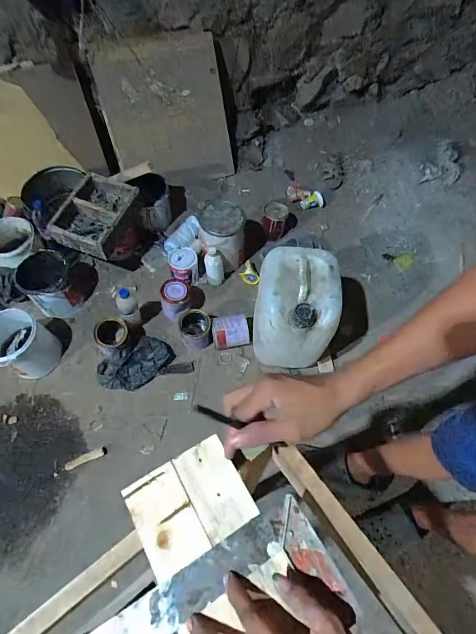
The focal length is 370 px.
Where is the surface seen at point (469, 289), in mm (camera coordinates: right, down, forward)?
(233, -28, 367)

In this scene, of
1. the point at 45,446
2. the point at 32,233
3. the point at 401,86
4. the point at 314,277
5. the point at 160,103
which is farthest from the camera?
the point at 401,86

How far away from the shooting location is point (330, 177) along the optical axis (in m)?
1.801

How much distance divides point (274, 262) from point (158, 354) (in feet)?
1.785

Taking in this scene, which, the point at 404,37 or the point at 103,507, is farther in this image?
the point at 404,37

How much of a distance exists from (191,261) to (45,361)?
0.641m

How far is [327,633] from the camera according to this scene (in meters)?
0.332

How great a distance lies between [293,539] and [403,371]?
21.5cm

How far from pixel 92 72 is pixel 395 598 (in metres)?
1.898

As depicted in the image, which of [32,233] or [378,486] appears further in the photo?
[32,233]

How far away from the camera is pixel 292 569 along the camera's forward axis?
1.259 ft

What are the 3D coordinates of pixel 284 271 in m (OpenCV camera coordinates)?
(0.138, -0.138, 1.089)

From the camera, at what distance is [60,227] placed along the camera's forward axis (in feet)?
4.211

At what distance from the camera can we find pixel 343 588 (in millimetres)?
379

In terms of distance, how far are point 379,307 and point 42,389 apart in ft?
4.358

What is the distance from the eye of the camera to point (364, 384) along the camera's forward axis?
0.372m

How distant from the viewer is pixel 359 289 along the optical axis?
151.7 cm

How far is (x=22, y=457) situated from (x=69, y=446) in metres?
0.147

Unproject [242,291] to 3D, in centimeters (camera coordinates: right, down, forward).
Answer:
(2.0, -10.8, 153.6)

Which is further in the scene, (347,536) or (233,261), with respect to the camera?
(233,261)

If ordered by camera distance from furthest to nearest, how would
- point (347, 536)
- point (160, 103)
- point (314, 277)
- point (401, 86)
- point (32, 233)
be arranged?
point (401, 86)
point (160, 103)
point (32, 233)
point (314, 277)
point (347, 536)

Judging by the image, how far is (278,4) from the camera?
4.902 feet

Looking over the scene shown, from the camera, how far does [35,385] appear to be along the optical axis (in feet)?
4.327
